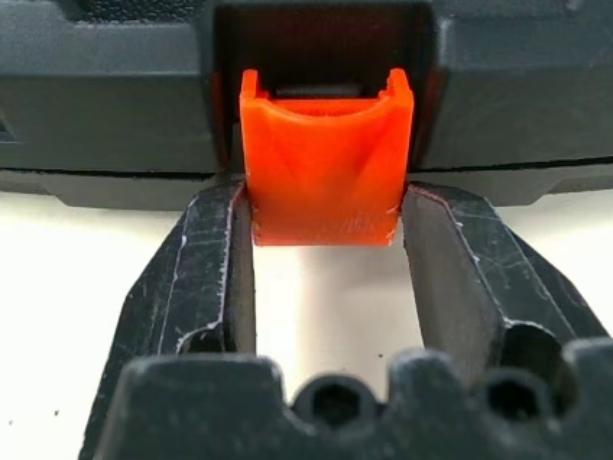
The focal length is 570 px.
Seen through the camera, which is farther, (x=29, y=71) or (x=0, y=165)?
(x=0, y=165)

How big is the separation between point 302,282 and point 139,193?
0.152 ft

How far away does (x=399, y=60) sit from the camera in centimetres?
9.4

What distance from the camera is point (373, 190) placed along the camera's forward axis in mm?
104

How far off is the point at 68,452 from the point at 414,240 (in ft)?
0.283

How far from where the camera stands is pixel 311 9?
0.282ft

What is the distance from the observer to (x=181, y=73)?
85 millimetres

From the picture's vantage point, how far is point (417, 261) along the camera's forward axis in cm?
10.5

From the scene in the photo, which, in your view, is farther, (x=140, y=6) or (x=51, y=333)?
(x=51, y=333)

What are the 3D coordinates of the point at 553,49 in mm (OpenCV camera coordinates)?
(38, -28, 86)

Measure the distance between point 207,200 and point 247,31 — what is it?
0.095ft

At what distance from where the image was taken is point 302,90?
0.320 feet

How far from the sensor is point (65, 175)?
11.1 centimetres

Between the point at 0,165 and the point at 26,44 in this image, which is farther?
the point at 0,165

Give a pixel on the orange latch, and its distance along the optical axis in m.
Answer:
[321,171], 0.100 m

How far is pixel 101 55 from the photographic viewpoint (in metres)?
0.085

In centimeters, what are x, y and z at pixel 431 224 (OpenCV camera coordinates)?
(2.1, -0.1, 9.7)

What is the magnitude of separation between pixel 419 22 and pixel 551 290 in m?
0.045
